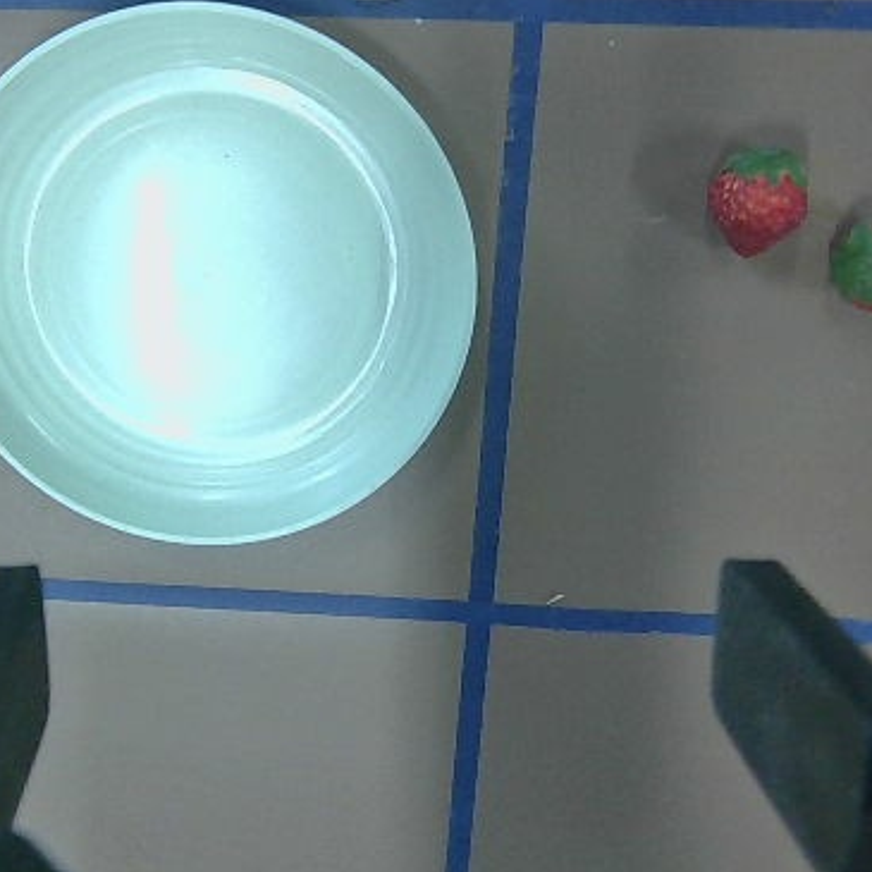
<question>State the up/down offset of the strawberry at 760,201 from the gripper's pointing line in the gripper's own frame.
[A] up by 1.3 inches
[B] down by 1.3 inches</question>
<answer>[A] up by 1.3 inches</answer>
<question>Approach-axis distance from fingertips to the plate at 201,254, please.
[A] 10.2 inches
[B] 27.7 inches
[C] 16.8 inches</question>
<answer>[A] 10.2 inches</answer>
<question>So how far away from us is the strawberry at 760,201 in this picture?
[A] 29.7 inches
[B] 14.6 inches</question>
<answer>[B] 14.6 inches</answer>
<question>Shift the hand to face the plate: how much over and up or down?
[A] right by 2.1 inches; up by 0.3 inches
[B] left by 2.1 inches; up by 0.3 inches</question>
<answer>[B] left by 2.1 inches; up by 0.3 inches</answer>
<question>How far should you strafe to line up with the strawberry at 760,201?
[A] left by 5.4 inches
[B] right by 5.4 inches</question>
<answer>[B] right by 5.4 inches</answer>
